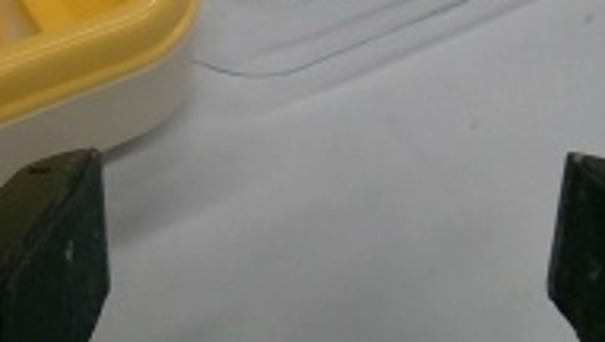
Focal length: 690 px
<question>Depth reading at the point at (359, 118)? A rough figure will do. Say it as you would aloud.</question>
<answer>ten inches</answer>
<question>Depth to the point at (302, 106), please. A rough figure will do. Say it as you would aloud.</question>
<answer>ten inches</answer>
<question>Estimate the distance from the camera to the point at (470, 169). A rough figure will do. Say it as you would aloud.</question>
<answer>nine inches</answer>
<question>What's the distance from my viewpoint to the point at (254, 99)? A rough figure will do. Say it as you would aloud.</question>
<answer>ten inches</answer>
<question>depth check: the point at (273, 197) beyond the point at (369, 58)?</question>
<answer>no</answer>
